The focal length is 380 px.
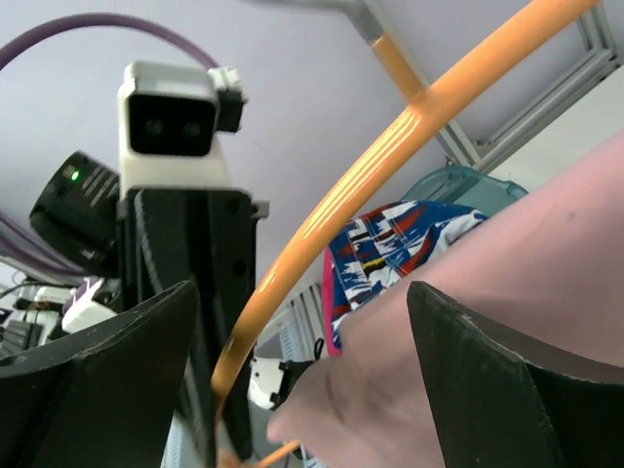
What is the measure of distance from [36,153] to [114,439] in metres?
0.691

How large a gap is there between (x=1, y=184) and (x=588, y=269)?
80.2cm

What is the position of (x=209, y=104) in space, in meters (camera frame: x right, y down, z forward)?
(-0.050, -0.064, 0.185)

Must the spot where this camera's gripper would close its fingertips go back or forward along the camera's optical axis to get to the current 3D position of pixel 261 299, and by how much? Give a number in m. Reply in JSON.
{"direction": "back", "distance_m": 0.026}

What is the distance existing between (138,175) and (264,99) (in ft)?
1.575

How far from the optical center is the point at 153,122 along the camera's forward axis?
0.185 meters

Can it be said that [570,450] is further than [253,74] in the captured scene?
No

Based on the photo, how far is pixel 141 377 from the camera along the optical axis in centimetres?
9.8

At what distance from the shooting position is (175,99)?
0.584 feet

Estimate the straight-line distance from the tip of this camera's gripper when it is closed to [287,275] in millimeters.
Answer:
33

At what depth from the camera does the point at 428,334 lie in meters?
0.126

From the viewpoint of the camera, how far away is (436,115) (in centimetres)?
9.5

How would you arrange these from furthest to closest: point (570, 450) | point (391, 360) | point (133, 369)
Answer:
point (391, 360) > point (133, 369) > point (570, 450)

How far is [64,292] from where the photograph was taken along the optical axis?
730 millimetres

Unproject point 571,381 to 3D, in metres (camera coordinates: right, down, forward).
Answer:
(0.040, 0.022, 0.059)

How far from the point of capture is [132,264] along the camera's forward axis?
0.186m

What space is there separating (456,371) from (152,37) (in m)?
0.620

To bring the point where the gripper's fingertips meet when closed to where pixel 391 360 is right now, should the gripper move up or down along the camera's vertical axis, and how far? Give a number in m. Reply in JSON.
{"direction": "down", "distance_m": 0.033}

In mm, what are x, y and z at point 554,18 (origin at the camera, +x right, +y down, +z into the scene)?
(53, -48, 83)

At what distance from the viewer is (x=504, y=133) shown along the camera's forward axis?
0.732 meters

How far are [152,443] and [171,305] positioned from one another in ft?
0.127

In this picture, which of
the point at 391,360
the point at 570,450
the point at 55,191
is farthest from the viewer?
the point at 55,191

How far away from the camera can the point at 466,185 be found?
25.73 inches

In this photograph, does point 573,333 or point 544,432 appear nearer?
point 544,432

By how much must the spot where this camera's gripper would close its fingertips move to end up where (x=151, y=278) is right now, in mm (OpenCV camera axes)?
(-68, -2, 22)

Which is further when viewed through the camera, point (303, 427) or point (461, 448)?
point (303, 427)

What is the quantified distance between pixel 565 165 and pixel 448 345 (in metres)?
0.658
